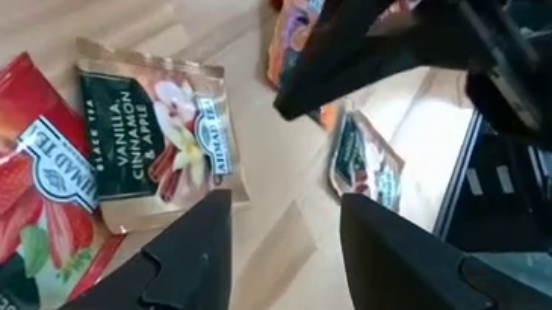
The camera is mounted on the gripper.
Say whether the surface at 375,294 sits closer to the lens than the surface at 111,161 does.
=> yes
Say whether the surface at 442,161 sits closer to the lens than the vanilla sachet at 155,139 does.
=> no
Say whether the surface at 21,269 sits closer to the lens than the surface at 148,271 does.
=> no
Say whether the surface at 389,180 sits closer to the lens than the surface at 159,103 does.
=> no
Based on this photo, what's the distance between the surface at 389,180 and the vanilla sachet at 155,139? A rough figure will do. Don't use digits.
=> twenty-one centimetres
